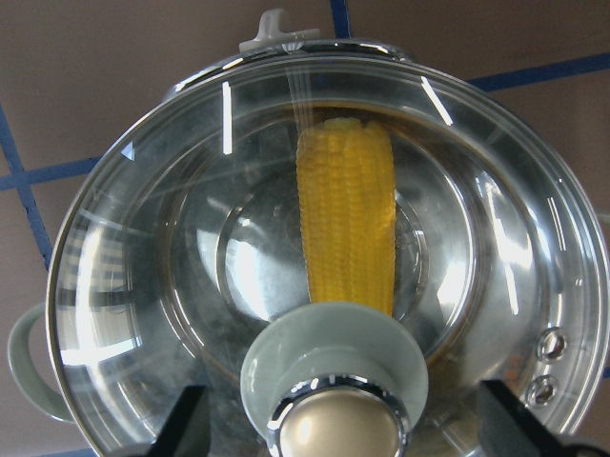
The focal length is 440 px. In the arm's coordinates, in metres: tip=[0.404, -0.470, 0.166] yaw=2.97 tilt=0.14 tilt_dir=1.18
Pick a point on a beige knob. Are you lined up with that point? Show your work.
Beige knob: pixel (344, 421)
Going straight down, the gripper lands at: (340, 390)
Error right in the image ≈ 0.000 m
Error up in the image ≈ 0.004 m
Image right, in the arm's axes = (cos(yaw), sin(yaw)) = (cos(2.97), sin(2.97)) = (-0.985, 0.171)
Image up, in the arm's axes = (-sin(yaw), cos(yaw)) = (-0.171, -0.985)
Move = error right · image right + error up · image up = 0.000 · (-0.985, 0.171) + 0.004 · (-0.171, -0.985) = (-0.001, -0.004) m
Target = tip + move = (0.404, -0.470) + (-0.001, -0.004) = (0.403, -0.474) m
Distance to move = √((-0.001)² + (-0.004)²) = 0.004 m
Lined up (within 0.02 m)? 0.004 < 0.02, so yes
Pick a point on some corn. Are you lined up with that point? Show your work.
Corn: pixel (346, 181)
Going straight down, the gripper lands at: (340, 390)
Error right in the image ≈ 0.007 m
Error up in the image ≈ 0.067 m
Image right, in the arm's axes = (cos(yaw), sin(yaw)) = (cos(2.97), sin(2.97)) = (-0.985, 0.171)
Image up, in the arm's axes = (-sin(yaw), cos(yaw)) = (-0.171, -0.985)
Move = error right · image right + error up · image up = 0.007 · (-0.985, 0.171) + 0.067 · (-0.171, -0.985) = (-0.018, -0.065) m
Target = tip + move = (0.404, -0.470) + (-0.018, -0.065) = (0.386, -0.535) m
Distance to move = √((-0.018)² + (-0.065)²) = 0.067 m
Lined up (within 0.02 m)? 0.067 ≥ 0.02, so no
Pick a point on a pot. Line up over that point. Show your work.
Pot: pixel (178, 261)
Going straight down, the gripper lands at: (340, 390)
Error right in the image ≈ -0.088 m
Error up in the image ≈ 0.019 m
Image right, in the arm's axes = (cos(yaw), sin(yaw)) = (cos(2.97), sin(2.97)) = (-0.985, 0.171)
Image up, in the arm's axes = (-sin(yaw), cos(yaw)) = (-0.171, -0.985)
Move = error right · image right + error up · image up = -0.088 · (-0.985, 0.171) + 0.019 · (-0.171, -0.985) = (0.083, -0.034) m
Target = tip + move = (0.404, -0.470) + (0.083, -0.034) = (0.487, -0.504) m
Distance to move = √(0.083² + (-0.034)²) = 0.090 m
Lined up before moving (within 0.02 m)? 0.090 ≥ 0.02, so no
